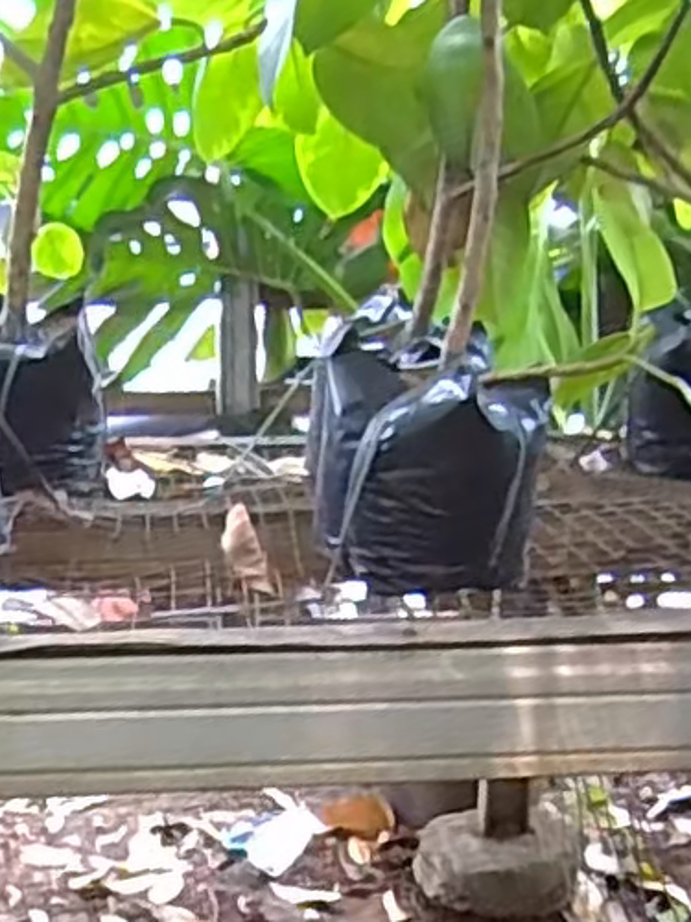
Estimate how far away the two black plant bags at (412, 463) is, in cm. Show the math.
Edge pixels: (400, 296), (400, 596)
Actual size: about 21.6 cm
Size in the image = 596 - 296 = 300 px
Focal length: about 1090 px
Depth = focal length * actual size / size in the image = 1090 * 21.6 / 300 = 78.5 cm
